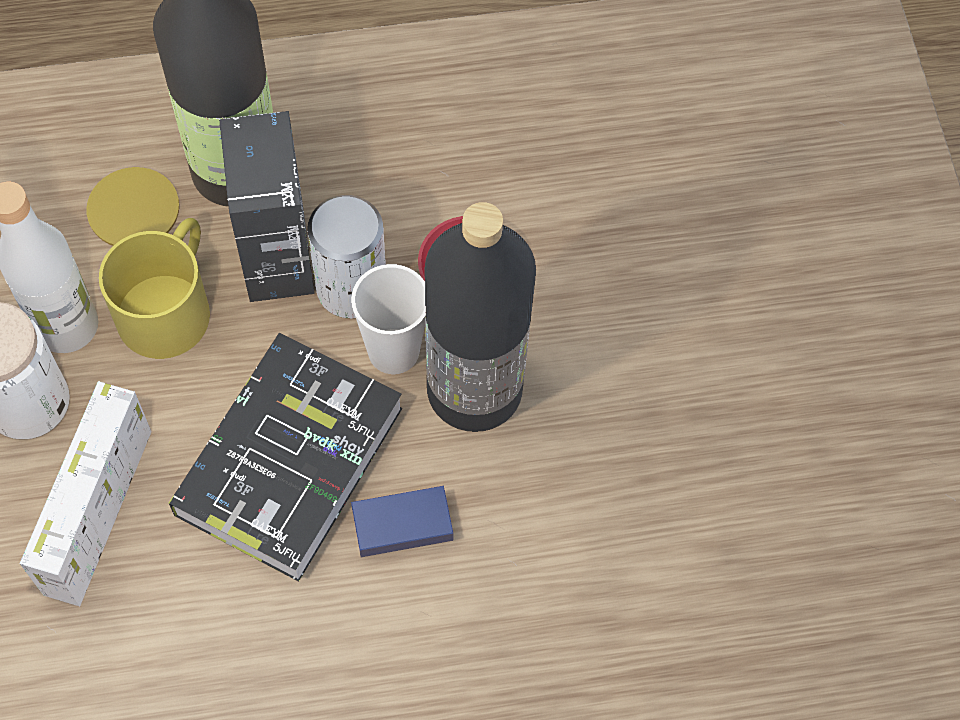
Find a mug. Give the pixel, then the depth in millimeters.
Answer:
(155, 288), 1546 millimeters

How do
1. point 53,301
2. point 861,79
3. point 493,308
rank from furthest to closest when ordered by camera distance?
point 861,79 → point 53,301 → point 493,308

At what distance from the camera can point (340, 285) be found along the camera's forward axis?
147.7 cm

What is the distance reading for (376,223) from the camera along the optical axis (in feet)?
4.742

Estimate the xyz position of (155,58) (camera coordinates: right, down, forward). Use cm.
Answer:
(-32.5, -30.2, 165.8)

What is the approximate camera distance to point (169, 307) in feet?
5.047

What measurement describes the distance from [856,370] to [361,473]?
466 millimetres

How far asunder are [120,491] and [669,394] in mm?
500

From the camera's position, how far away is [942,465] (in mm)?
1494

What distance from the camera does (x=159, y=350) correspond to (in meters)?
1.504

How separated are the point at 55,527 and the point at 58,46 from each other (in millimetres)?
1611

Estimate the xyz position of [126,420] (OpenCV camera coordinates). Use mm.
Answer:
(-300, 51, 1407)

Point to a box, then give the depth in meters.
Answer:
[266, 205], 1.397 meters

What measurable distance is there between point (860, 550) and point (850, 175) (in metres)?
0.384

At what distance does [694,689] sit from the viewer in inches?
55.27

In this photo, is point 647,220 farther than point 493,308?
Yes

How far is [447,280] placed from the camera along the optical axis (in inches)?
50.27

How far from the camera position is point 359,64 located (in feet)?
5.447

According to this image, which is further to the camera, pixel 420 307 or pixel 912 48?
pixel 912 48
